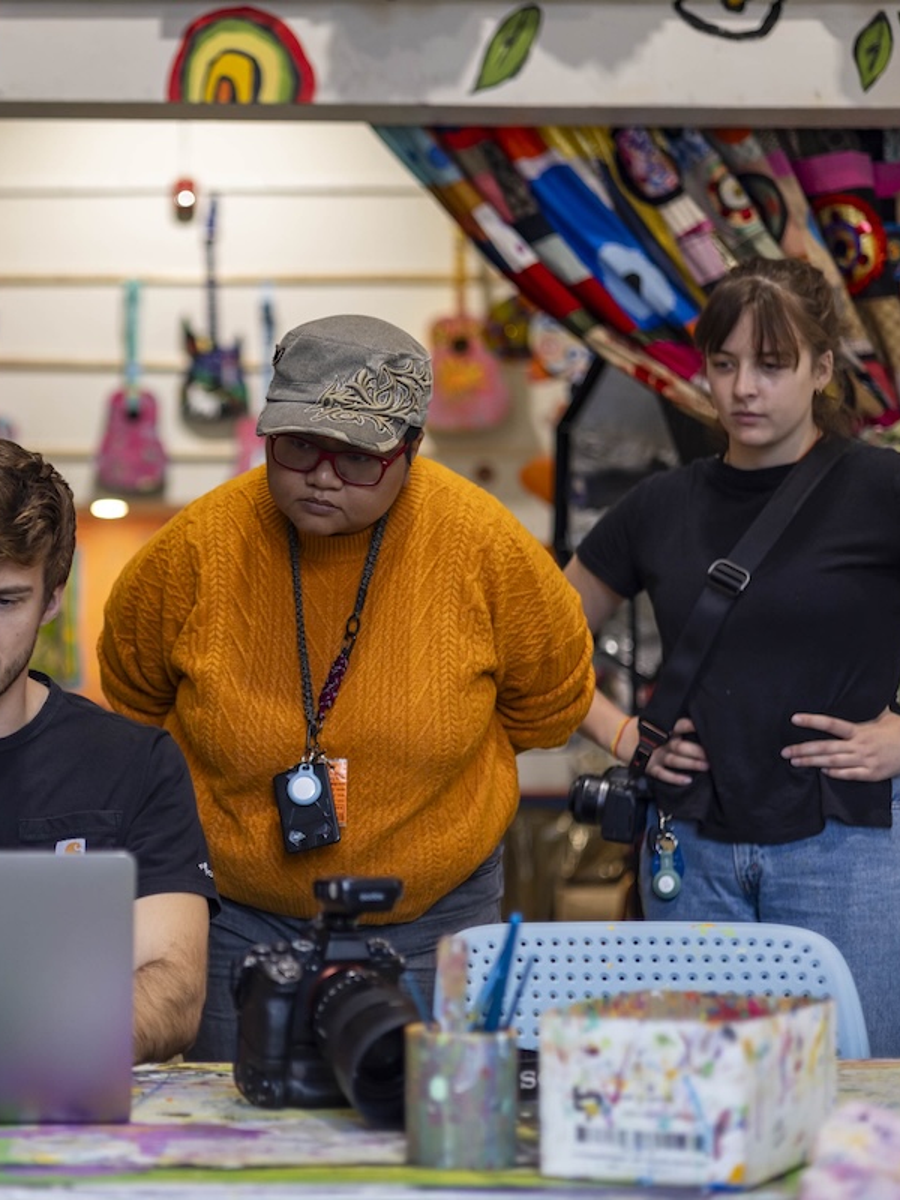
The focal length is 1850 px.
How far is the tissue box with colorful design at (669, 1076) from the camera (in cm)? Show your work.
Edge pixels: (539, 1088), (836, 1088)
Physical size ~ 22.5 cm
Size in the image = 836 - 539 = 297 px
Distance = focal length * physical size / size in the image = 1850 * 22.5 / 297 = 140.2 cm
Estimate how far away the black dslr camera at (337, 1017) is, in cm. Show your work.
Edge pixels: (372, 877), (373, 1127)
Physical size ~ 22.2 cm
Size in the image = sqrt((373 - 372)**2 + (1127 - 877)**2) = 250 px
Distance = focal length * physical size / size in the image = 1850 * 22.2 / 250 = 164.3 cm
